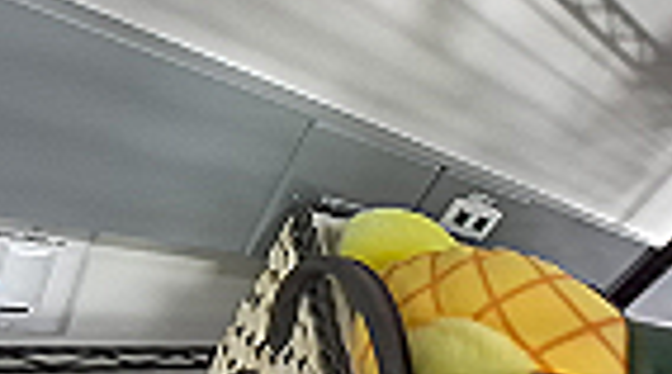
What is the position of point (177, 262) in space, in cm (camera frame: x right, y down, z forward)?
(-13.8, 6.6, 36.0)

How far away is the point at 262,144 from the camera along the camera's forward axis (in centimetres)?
27.8

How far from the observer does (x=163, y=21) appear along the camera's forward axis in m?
0.252

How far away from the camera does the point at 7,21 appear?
189mm

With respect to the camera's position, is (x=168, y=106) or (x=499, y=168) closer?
(x=168, y=106)

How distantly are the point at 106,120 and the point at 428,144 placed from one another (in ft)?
0.896

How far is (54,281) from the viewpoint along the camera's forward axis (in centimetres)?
31.5

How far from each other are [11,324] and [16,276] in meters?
0.052

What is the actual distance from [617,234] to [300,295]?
0.487m

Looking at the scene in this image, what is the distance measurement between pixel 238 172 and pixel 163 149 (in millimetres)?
51

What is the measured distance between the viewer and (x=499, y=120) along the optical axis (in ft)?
1.383

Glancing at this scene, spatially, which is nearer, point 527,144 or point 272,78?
point 272,78

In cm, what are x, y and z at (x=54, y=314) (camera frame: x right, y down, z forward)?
(-23.3, 10.6, 33.2)

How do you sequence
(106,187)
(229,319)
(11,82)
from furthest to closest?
(229,319)
(106,187)
(11,82)

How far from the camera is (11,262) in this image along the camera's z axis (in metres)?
0.290

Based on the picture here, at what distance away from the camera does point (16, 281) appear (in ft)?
0.983

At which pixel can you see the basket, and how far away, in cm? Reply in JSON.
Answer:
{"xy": [276, 352], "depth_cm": 25.2}

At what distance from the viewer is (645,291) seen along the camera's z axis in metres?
0.607
